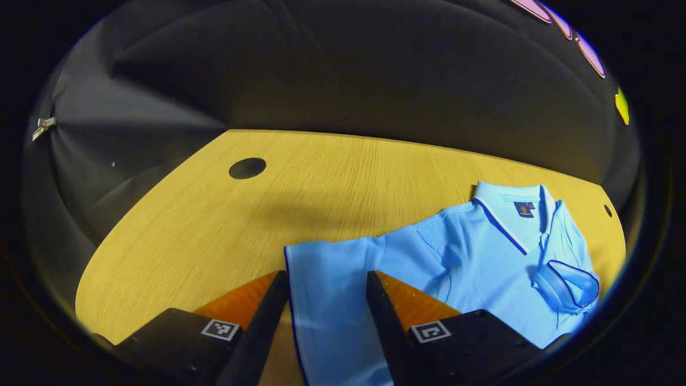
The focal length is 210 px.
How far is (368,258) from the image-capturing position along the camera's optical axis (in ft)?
0.512

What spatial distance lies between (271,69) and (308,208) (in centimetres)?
20.8

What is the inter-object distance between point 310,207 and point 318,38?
21.5 cm

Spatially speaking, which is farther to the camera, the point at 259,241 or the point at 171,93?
the point at 171,93

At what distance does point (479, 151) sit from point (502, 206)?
145mm

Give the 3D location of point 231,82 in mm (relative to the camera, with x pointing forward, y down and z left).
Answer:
(236, -184, 162)

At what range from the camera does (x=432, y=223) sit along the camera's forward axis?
0.187m

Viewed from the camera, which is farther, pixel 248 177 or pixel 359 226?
pixel 248 177

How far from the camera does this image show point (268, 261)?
152 mm

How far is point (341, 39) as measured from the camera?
17.3cm

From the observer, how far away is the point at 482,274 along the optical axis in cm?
13.8

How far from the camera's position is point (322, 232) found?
0.179 meters

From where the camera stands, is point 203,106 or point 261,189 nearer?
point 261,189

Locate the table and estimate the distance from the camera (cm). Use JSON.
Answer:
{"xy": [188, 228], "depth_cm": 16.1}

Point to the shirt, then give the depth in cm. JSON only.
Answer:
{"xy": [467, 260], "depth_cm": 14.2}

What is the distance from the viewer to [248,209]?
19.2 cm

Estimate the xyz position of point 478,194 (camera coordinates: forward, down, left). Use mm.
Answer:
(215, 4, -164)

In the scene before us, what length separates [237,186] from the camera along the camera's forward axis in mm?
216

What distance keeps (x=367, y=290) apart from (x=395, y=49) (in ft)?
0.866
